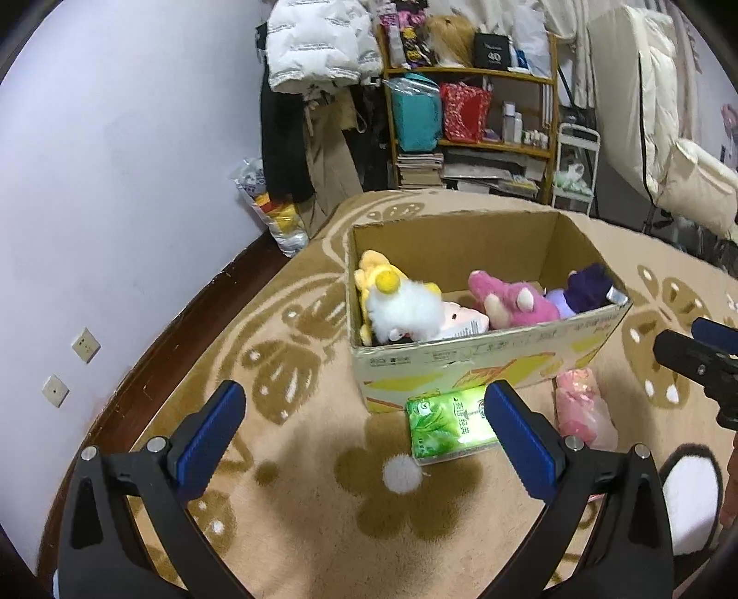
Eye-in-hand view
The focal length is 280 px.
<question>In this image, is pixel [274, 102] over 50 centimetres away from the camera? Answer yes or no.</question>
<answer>Yes</answer>
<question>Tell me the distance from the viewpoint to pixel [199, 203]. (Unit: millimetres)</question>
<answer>~914 millimetres</answer>
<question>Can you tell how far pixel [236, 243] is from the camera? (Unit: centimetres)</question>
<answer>~115.1 centimetres</answer>
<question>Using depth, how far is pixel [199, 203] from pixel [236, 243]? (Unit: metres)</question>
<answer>~0.272 metres</answer>
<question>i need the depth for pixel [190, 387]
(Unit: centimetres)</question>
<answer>~28.8 centimetres</answer>
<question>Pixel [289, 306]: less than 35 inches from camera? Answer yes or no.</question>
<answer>Yes</answer>
